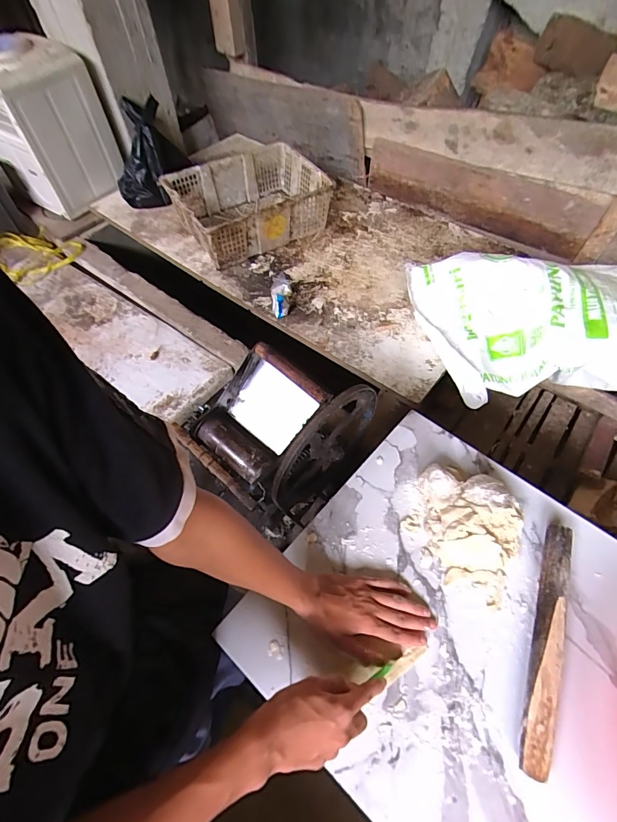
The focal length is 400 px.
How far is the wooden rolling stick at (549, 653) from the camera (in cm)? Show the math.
Edges: (563, 524), (533, 779)
Physical span ≈ 33.7 cm
Apparent span = √((563 - 533)² + (779 - 524)²) = 257 px
Distance from the camera = focal length · physical span / apparent span = 400 · 33.7 / 257 = 52.5 cm
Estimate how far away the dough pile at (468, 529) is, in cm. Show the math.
Edges: (457, 469), (458, 606)
Physical span ≈ 20.5 cm
Apparent span = √((458 - 457)² + (606 - 469)²) = 137 px
Distance from the camera = focal length · physical span / apparent span = 400 · 20.5 / 137 = 59.9 cm
